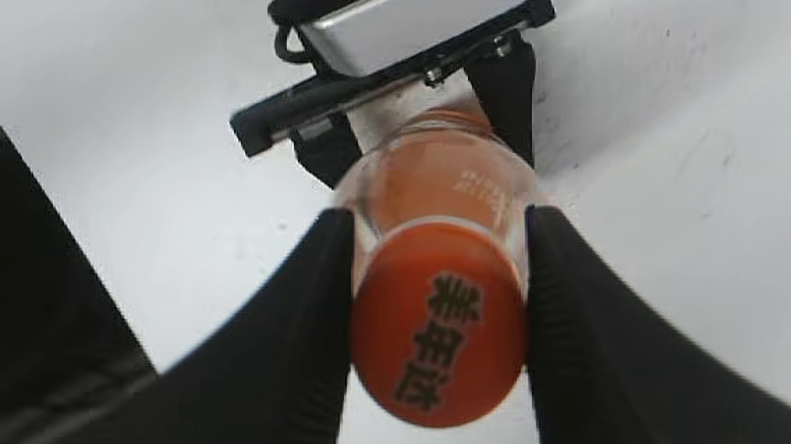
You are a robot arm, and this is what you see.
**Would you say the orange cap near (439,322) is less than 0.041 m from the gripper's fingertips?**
Yes.

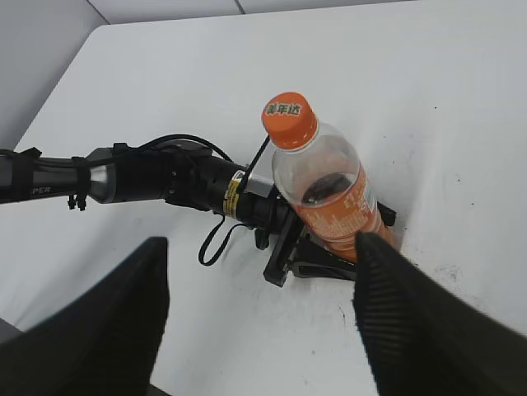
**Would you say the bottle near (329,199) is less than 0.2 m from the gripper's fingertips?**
Yes.

